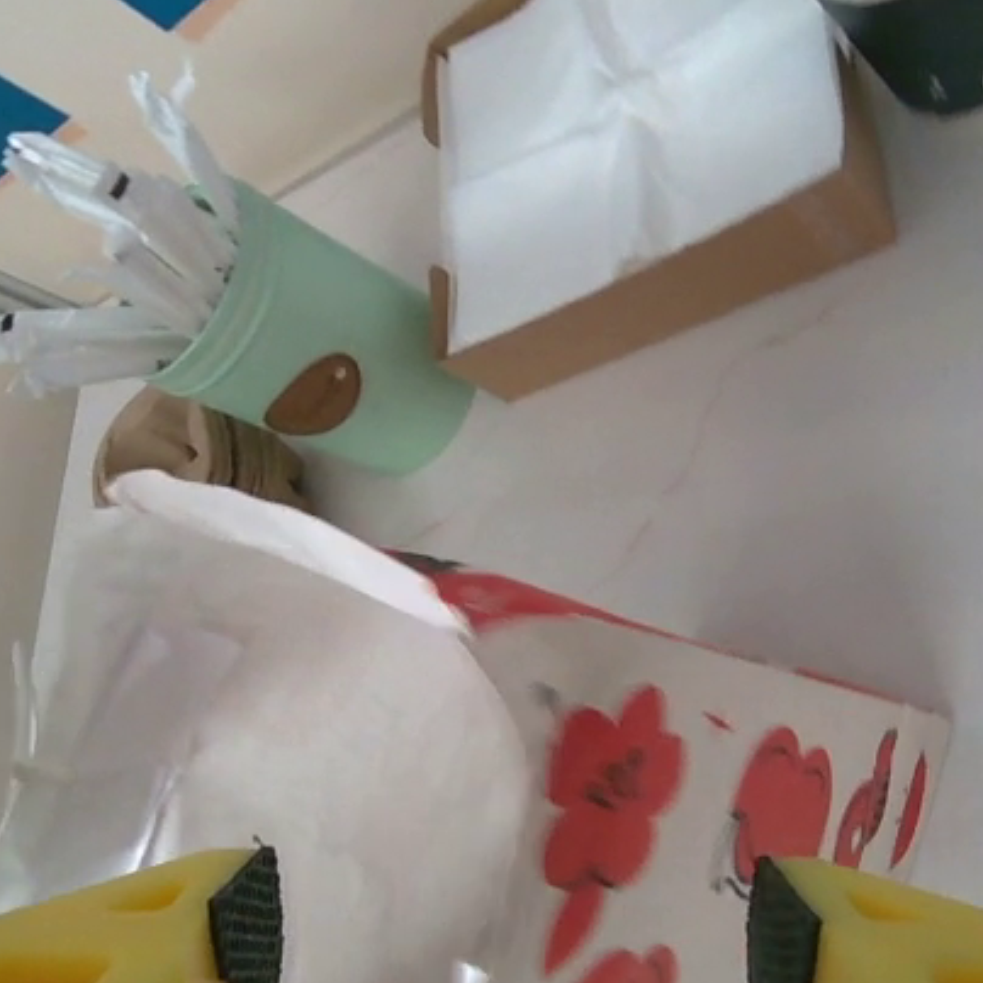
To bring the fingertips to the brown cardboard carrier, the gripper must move 12.7 cm right, 2.2 cm up and 32.2 cm forward.
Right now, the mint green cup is 38.9 cm from the gripper tips.
